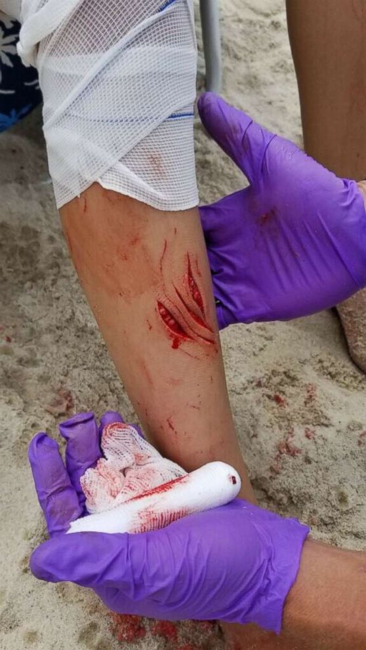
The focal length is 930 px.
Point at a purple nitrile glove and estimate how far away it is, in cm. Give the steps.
Pixel: (169, 556)
Edge pixels: (47, 519), (289, 588)
Size in the image = √((289 − 47)² + (588 − 519)²) = 252 px
Physical size ≈ 16.0 cm
Distance from the camera = focal length × physical size / size in the image = 930 × 16.0 / 252 = 59.0 cm
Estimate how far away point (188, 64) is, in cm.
62.2
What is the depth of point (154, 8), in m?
0.598
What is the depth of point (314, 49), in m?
0.756
